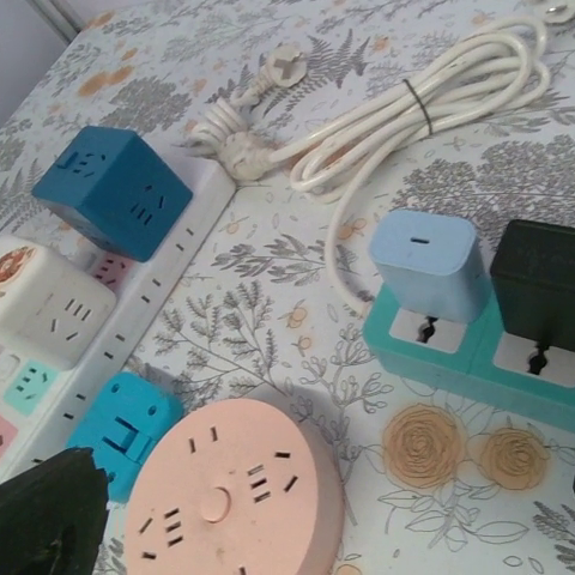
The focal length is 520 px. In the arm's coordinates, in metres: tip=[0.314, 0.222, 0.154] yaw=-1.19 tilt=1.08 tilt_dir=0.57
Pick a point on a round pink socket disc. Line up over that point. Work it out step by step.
Round pink socket disc: pixel (232, 491)
Spot straight below the gripper: (476, 569)
Error right in the image ≈ -0.099 m
Error up in the image ≈ 0.030 m
Image right, in the arm's axes = (cos(yaw), sin(yaw)) = (cos(-1.19), sin(-1.19)) = (0.372, -0.928)
Image up, in the arm's axes = (-sin(yaw), cos(yaw)) = (0.928, 0.372)
Move = error right × image right + error up × image up = -0.099 × (0.372, -0.928) + 0.030 × (0.928, 0.372) = (-0.009, 0.103) m
Target = tip + move = (0.314, 0.222) + (-0.009, 0.103) = (0.305, 0.325) m
Length of the move = √((-0.009)² + 0.103²) = 0.103 m
Already lined up (within 0.02 m)? 0.103 ≥ 0.02, so no
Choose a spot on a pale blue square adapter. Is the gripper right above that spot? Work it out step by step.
Pale blue square adapter: pixel (427, 261)
Spot straight below the gripper: (476, 569)
Error right in the image ≈ 0.005 m (measured parallel to the ground, though from here the point appears left of the landing spot)
Error up in the image ≈ 0.098 m
Image right, in the arm's axes = (cos(yaw), sin(yaw)) = (cos(-1.19), sin(-1.19)) = (0.372, -0.928)
Image up, in the arm's axes = (-sin(yaw), cos(yaw)) = (0.928, 0.372)
Move = error right × image right + error up × image up = 0.005 × (0.372, -0.928) + 0.098 × (0.928, 0.372) = (0.093, 0.032) m
Target = tip + move = (0.314, 0.222) + (0.093, 0.032) = (0.407, 0.254) m
Length of the move = √(0.093² + 0.032²) = 0.098 m
Lined up (within 0.02 m)? 0.098 ≥ 0.02, so no
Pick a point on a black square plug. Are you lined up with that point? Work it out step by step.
Black square plug: pixel (546, 283)
Spot straight below the gripper: (476, 569)
Error right in the image ≈ 0.046 m
Error up in the image ≈ 0.074 m
Image right, in the arm's axes = (cos(yaw), sin(yaw)) = (cos(-1.19), sin(-1.19)) = (0.372, -0.928)
Image up, in the arm's axes = (-sin(yaw), cos(yaw)) = (0.928, 0.372)
Move = error right × image right + error up × image up = 0.046 × (0.372, -0.928) + 0.074 × (0.928, 0.372) = (0.086, -0.015) m
Target = tip + move = (0.314, 0.222) + (0.086, -0.015) = (0.400, 0.207) m
Length of the move = √(0.086² + (-0.015)²) = 0.087 m
Lined up (within 0.02 m)? 0.087 ≥ 0.02, so no
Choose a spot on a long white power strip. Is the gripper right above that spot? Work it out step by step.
Long white power strip: pixel (161, 294)
Spot straight below the gripper: (476, 569)
Error right in the image ≈ -0.184 m
Error up in the image ≈ 0.166 m
Image right, in the arm's axes = (cos(yaw), sin(yaw)) = (cos(-1.19), sin(-1.19)) = (0.372, -0.928)
Image up, in the arm's axes = (-sin(yaw), cos(yaw)) = (0.928, 0.372)
Move = error right × image right + error up × image up = -0.184 × (0.372, -0.928) + 0.166 × (0.928, 0.372) = (0.086, 0.233) m
Target = tip + move = (0.314, 0.222) + (0.086, 0.233) = (0.400, 0.455) m
Length of the move = √(0.086² + 0.233²) = 0.248 m
Lined up (within 0.02 m)? 0.248 ≥ 0.02, so no
